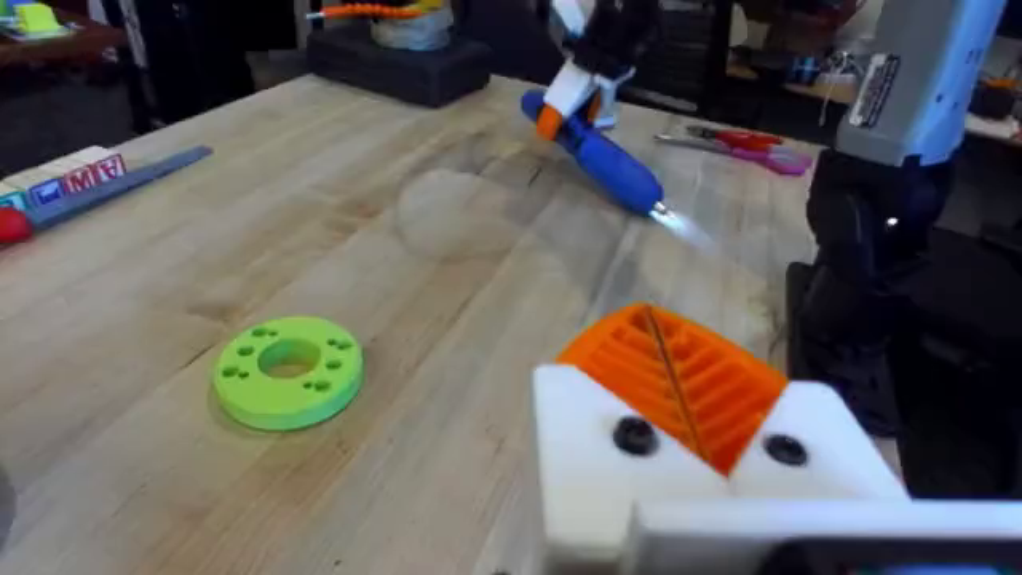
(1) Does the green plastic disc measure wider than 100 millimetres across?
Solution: nope
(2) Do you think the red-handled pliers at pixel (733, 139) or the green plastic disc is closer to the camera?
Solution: green plastic disc
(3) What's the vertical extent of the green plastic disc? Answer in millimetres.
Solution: 21
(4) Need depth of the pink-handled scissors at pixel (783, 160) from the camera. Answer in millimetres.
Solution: 766
